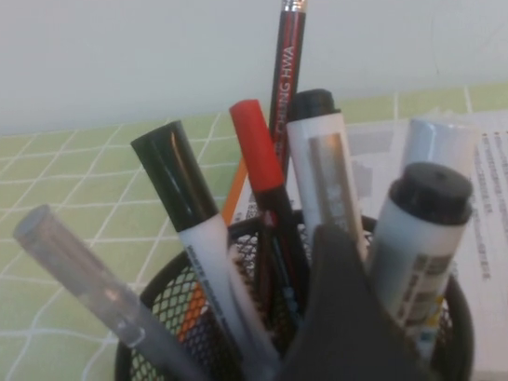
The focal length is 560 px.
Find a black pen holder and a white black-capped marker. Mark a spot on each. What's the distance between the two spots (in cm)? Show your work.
Black pen holder: pixel (171, 292), depth ≈ 18.5 cm
White black-capped marker: pixel (315, 129), depth ≈ 16.1 cm
Gap across the image ≈ 6.8 cm
Depth gap = 18.5 - 16.1 = 2.4 cm
Distance = √(gap across the image² + depth gap²) = √(6.8² + 2.4²) = 7.2 cm
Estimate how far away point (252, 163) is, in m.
0.168
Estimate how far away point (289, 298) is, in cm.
17.0
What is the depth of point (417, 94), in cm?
44.4
